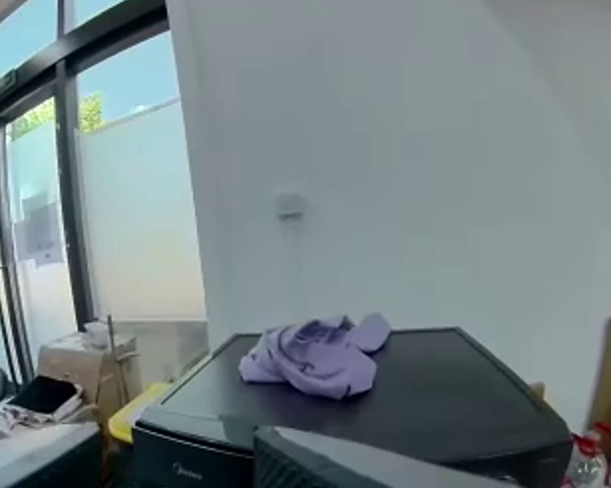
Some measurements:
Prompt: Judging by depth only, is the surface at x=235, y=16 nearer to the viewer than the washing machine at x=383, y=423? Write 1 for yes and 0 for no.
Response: 0

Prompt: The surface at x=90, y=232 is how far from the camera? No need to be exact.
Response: Seen from the camera, the surface at x=90, y=232 lies at a depth of 149 cm.

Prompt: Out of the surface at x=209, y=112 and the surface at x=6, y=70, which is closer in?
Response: Comparing the surface at x=209, y=112 and the surface at x=6, y=70, the smaller distance from the camera belongs to the surface at x=209, y=112.

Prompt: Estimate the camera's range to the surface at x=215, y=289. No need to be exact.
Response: From where the picture was taken, the surface at x=215, y=289 is about 113 cm away.

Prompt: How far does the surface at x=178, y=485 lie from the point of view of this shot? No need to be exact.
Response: From the viewpoint of this photo, the surface at x=178, y=485 is 31 cm away.

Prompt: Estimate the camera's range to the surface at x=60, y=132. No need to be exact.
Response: The surface at x=60, y=132 sits 146 cm from the camera.

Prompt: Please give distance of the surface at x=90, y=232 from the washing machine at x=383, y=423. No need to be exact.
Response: Measured in 3D, the distance from the surface at x=90, y=232 to the washing machine at x=383, y=423 is 180 cm.

